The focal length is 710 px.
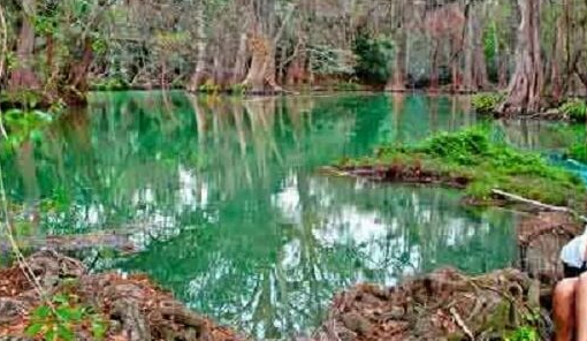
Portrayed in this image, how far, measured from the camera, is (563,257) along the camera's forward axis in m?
3.51

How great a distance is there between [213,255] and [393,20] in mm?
30820

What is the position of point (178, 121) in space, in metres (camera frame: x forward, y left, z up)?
(21.70, 3.44, 1.49)

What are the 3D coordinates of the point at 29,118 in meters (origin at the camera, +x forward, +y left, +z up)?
(2.32, 0.84, 0.17)

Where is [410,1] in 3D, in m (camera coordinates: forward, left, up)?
(31.79, -5.34, 7.70)

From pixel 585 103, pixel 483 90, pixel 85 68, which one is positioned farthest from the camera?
pixel 483 90

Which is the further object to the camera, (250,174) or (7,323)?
(250,174)

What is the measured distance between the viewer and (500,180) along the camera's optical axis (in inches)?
378

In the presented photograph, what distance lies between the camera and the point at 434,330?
3386 millimetres

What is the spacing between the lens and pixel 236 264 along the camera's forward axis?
6908 mm

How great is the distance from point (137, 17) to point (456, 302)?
14.2 meters

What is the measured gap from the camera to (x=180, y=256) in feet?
23.4

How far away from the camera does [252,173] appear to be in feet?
39.8

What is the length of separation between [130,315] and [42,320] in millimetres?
1070

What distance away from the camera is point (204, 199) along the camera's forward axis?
32.6 ft

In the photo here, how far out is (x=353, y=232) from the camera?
8.13m

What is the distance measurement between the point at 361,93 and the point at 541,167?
92.4ft

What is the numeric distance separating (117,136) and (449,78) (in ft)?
87.0

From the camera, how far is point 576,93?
76.9 ft

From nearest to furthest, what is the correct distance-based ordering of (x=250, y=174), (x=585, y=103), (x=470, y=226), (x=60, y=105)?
(x=60, y=105) < (x=470, y=226) < (x=250, y=174) < (x=585, y=103)

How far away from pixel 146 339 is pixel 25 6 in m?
3.33

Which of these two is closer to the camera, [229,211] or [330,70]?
[229,211]
